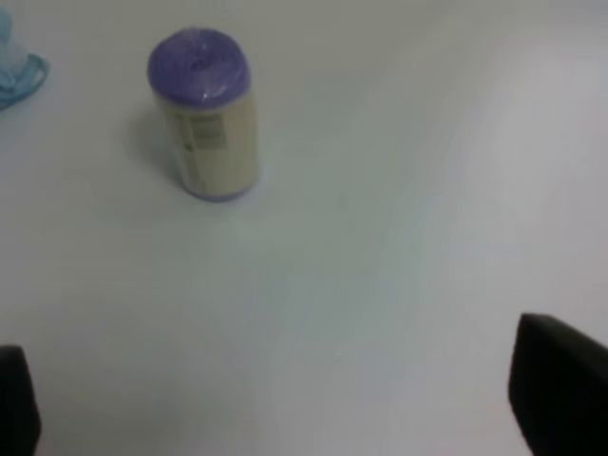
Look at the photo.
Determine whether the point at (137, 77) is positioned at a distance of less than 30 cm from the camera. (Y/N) N
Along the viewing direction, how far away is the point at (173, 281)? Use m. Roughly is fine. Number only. 0.41
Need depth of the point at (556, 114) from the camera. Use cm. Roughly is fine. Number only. 47
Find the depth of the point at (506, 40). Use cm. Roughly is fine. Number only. 51
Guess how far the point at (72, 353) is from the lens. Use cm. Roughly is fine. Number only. 39
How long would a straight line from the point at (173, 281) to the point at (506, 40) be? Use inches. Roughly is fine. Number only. 14
